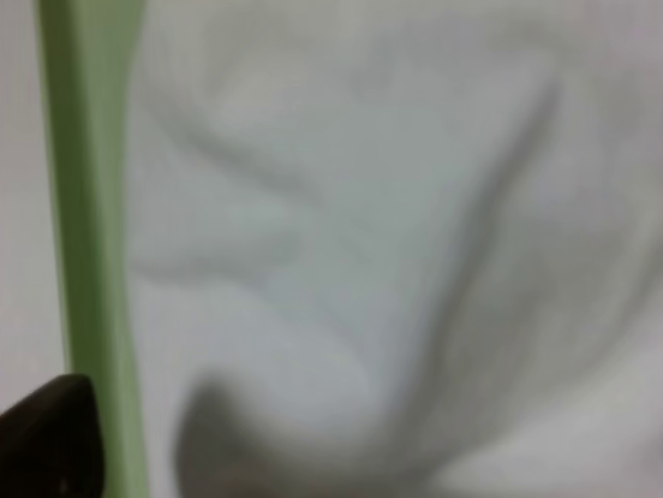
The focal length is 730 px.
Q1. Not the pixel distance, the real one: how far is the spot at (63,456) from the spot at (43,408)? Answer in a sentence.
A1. A string stretched from the spot at (63,456) to the spot at (43,408) would measure 0.008 m.

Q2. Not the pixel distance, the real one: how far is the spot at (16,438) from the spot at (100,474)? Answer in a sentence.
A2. A string stretched from the spot at (16,438) to the spot at (100,474) would measure 0.029 m.

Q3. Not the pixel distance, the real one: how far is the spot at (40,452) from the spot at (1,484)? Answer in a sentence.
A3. A string stretched from the spot at (40,452) to the spot at (1,484) would measure 0.010 m.

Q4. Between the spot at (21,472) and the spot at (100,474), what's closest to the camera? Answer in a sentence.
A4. For the spot at (21,472) versus the spot at (100,474), closer to the camera is the spot at (21,472).

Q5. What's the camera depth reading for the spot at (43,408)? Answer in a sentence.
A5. The range from the camera to the spot at (43,408) is 0.109 m.

